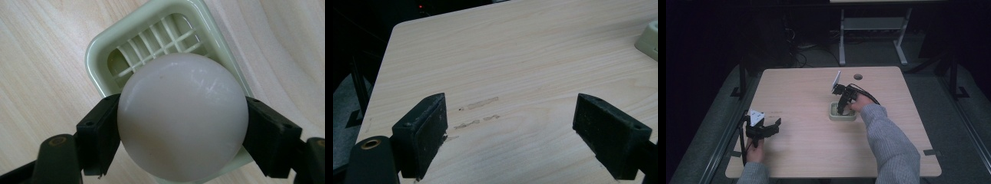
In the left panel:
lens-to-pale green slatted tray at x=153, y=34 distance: 11.7 cm
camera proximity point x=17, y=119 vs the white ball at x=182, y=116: the white ball at x=182, y=116
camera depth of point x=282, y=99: 13.1 cm
